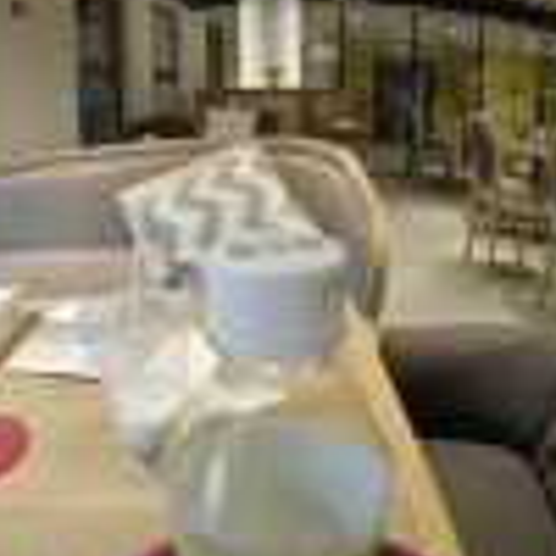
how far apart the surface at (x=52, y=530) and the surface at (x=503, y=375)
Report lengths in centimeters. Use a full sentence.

Between the surface at (x=52, y=530) and the surface at (x=503, y=375), the distance is 66.8 cm.

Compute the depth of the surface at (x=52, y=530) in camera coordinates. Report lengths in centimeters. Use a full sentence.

The camera is separated from the surface at (x=52, y=530) by 26.8 cm.

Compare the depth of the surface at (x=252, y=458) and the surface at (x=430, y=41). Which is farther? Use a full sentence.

Given the surface at (x=252, y=458) and the surface at (x=430, y=41), the farther one from the lens is the surface at (x=430, y=41).

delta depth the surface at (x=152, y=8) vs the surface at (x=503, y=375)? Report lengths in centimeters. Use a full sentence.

The range offset of the surface at (x=152, y=8) beyond the surface at (x=503, y=375) is 404.5 cm.

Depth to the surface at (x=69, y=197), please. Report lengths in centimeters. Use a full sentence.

The estimated depth of the surface at (x=69, y=197) from the camera is 150.1 cm.

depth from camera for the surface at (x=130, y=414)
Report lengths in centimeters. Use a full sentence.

Seen from the camera, the surface at (x=130, y=414) lies at a depth of 33.5 cm.

